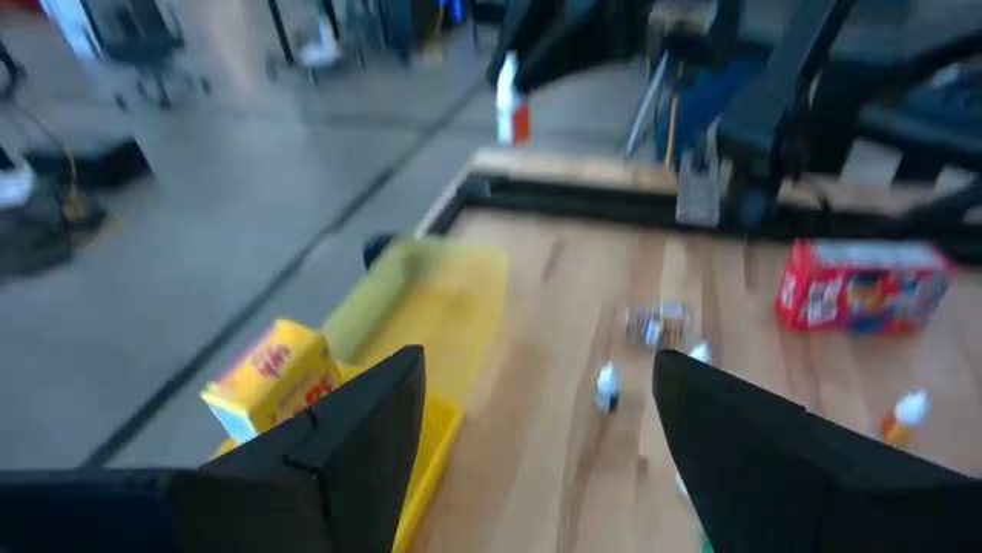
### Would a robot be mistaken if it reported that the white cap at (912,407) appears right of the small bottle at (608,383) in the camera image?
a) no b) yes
a

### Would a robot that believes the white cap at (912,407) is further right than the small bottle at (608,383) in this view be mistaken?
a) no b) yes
a

